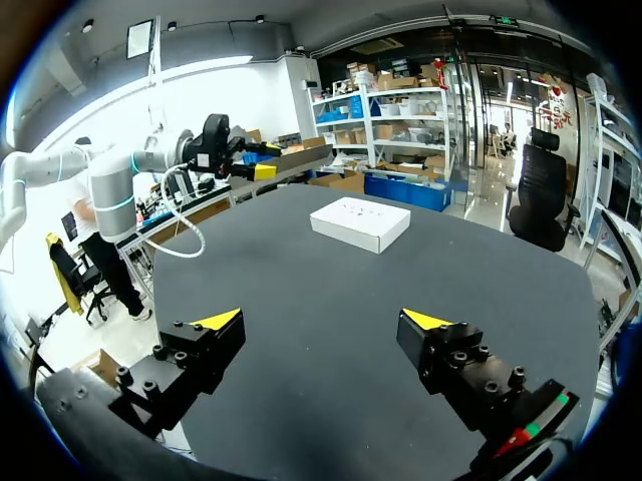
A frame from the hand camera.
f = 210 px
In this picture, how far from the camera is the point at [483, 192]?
239 centimeters
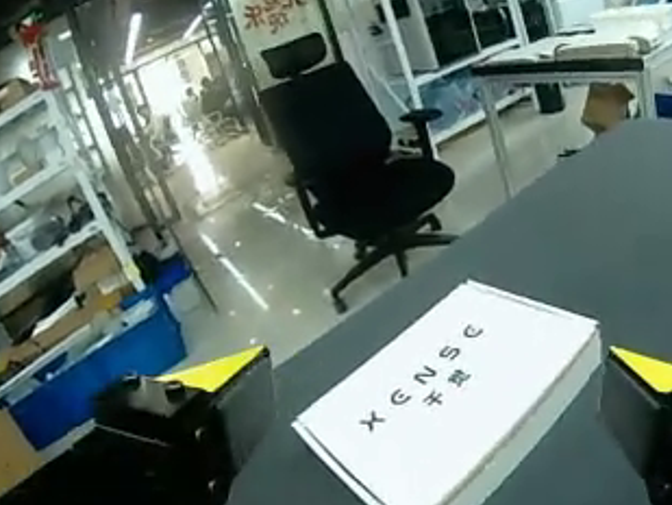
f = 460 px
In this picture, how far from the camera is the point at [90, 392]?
189 centimeters
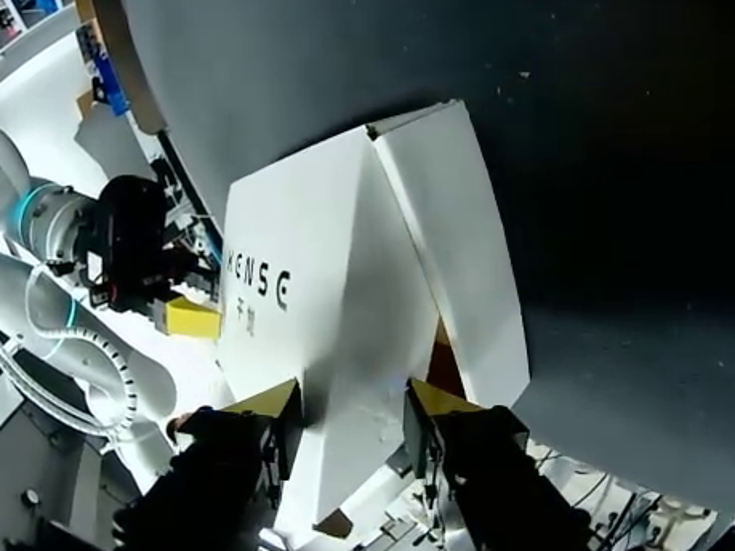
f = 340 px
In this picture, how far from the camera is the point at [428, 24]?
9 centimeters
